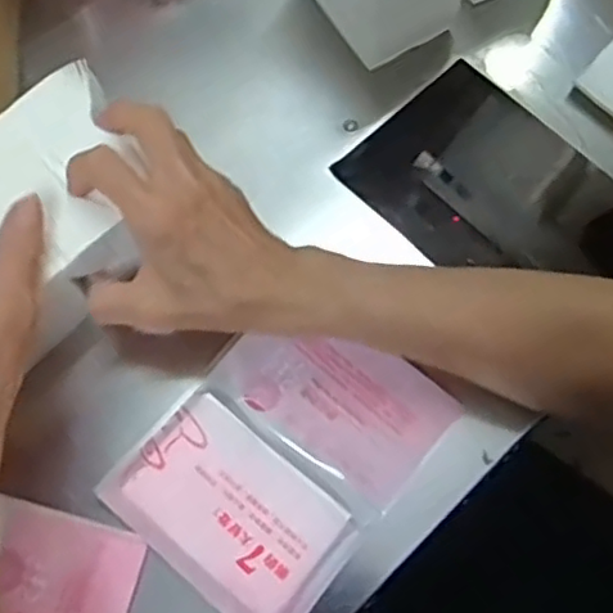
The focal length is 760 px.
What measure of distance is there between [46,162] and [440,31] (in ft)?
0.917

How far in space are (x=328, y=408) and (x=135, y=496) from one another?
4.38 inches

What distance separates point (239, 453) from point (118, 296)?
0.338 ft

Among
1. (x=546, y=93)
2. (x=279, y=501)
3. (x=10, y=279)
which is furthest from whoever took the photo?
(x=546, y=93)

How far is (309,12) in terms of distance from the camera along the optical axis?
519 millimetres

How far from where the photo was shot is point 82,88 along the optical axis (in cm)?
42.4

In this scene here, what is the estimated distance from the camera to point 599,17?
1.676 ft

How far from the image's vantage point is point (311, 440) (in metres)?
0.417

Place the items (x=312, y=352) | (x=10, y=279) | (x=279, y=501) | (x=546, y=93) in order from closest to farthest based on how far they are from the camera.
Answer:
(x=10, y=279)
(x=279, y=501)
(x=312, y=352)
(x=546, y=93)

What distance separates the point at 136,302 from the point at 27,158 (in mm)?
102

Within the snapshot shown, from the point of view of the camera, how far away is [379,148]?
0.611m

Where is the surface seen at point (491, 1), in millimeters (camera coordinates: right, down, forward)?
(129, -212, 519)

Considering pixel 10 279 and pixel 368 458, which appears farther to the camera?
pixel 368 458

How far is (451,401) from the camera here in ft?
1.391

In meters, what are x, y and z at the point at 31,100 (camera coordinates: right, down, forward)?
(-0.154, -0.115, 0.418)

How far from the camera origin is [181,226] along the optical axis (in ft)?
1.239

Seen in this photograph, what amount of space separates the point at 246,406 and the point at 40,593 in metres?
0.136

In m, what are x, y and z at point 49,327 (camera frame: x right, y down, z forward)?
(-0.143, 0.011, 0.426)

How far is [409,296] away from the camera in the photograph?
379 millimetres

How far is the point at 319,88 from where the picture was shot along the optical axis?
499 millimetres

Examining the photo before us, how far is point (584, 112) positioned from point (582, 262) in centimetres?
15.0

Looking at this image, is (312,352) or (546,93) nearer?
(312,352)

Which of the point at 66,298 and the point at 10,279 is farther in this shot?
the point at 66,298
